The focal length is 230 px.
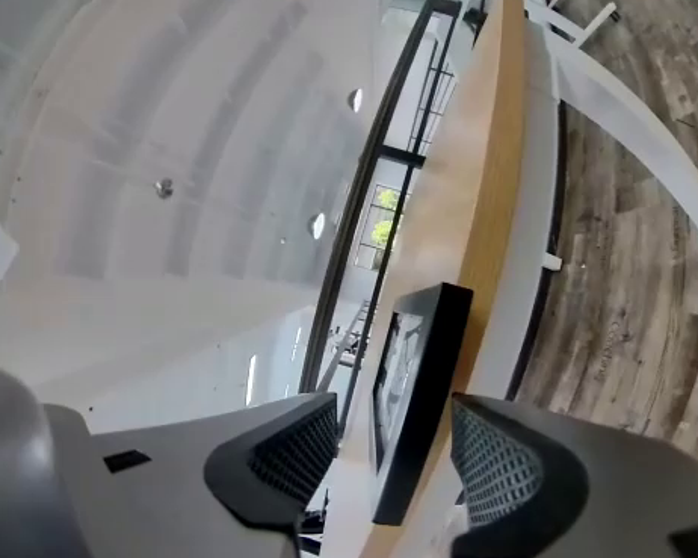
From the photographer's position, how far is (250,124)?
148.78 inches

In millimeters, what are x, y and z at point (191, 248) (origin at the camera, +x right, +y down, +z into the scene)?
(-2599, -488, 3475)

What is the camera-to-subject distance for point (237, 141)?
368.4cm

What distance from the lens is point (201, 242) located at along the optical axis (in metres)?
3.685

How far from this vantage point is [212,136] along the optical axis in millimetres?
3126

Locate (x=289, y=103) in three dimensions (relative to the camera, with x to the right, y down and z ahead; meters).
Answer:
(-1.475, -3.935, 4.485)

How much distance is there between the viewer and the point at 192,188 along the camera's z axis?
315.7cm

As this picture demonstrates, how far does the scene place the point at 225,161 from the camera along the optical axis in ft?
11.816

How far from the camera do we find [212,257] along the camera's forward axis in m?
4.020

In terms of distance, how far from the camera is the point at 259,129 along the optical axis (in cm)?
403.8

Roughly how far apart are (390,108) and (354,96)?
490.2 centimetres

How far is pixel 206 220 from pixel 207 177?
0.695m

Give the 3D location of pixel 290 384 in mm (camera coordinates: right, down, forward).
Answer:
(-1739, 3026, 6302)

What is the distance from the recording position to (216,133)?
317.9 centimetres
